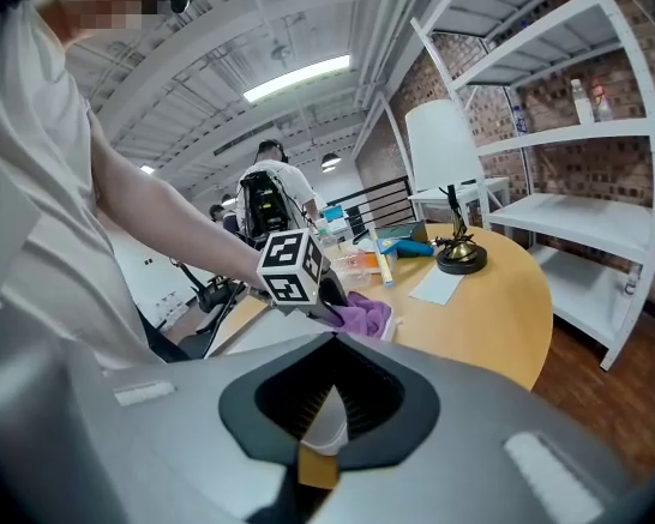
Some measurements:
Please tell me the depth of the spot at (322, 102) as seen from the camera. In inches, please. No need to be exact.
Close to 103 inches.
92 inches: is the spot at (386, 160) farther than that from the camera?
yes
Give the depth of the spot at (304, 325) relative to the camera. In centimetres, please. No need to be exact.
Estimated at 41 centimetres.
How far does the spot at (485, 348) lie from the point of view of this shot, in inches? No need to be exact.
I'd say 8 inches.
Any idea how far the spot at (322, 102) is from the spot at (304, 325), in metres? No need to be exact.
I get 3.77 metres.
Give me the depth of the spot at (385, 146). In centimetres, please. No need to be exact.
That's 316 centimetres.
